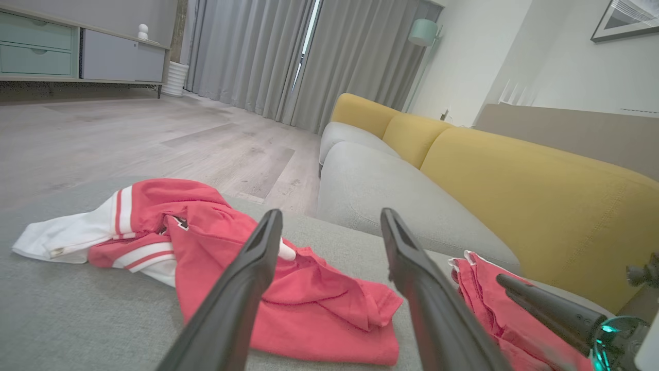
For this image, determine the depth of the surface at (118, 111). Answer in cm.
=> Approximately 171.3 centimetres.
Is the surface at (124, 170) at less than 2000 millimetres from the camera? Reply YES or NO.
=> YES.
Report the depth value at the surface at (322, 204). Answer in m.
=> Approximately 0.910 metres.
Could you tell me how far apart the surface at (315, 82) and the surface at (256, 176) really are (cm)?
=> Approximately 236.8 centimetres.
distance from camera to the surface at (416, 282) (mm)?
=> Approximately 78 millimetres.
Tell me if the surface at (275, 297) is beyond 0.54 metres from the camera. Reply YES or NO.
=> NO.
